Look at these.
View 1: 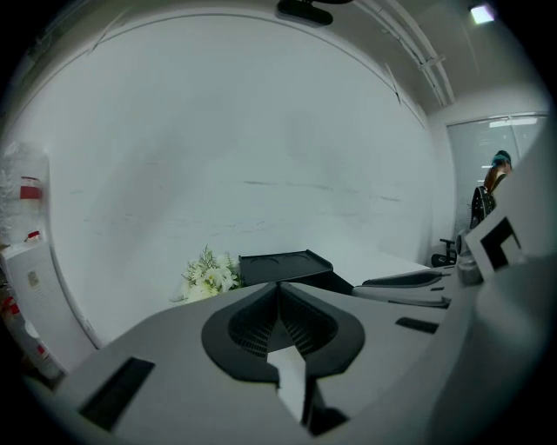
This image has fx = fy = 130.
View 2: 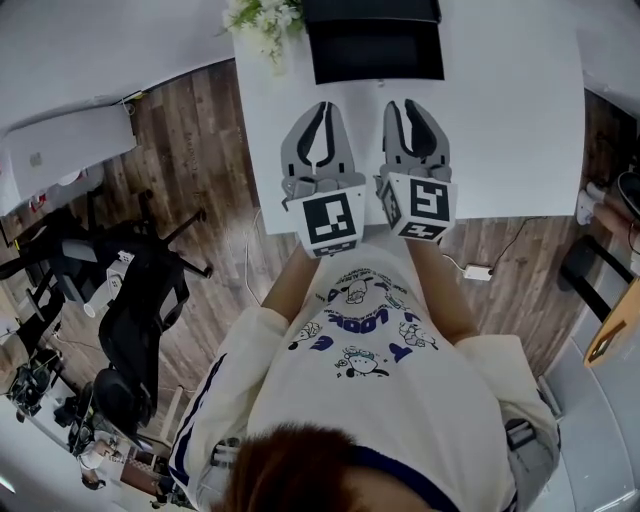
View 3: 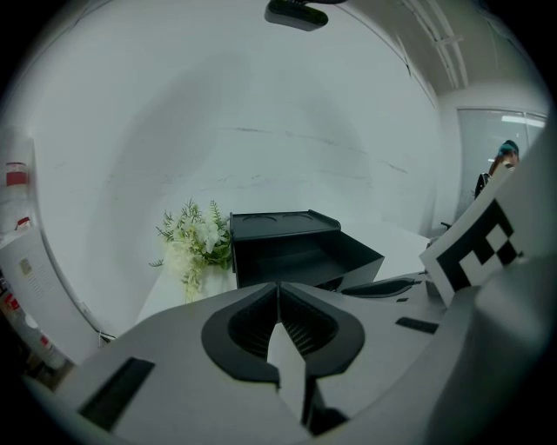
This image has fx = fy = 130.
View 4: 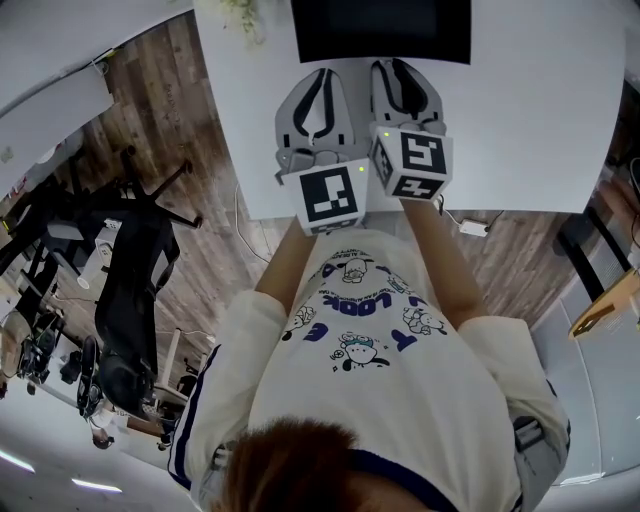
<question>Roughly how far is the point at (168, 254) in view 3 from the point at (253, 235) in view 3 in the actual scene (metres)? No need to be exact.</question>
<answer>0.15 meters.</answer>
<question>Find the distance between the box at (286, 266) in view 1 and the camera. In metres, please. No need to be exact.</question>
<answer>0.35 meters.</answer>
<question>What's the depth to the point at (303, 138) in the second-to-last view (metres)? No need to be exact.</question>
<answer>0.35 meters.</answer>
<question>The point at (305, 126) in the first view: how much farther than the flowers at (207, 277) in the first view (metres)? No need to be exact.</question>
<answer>0.18 meters.</answer>
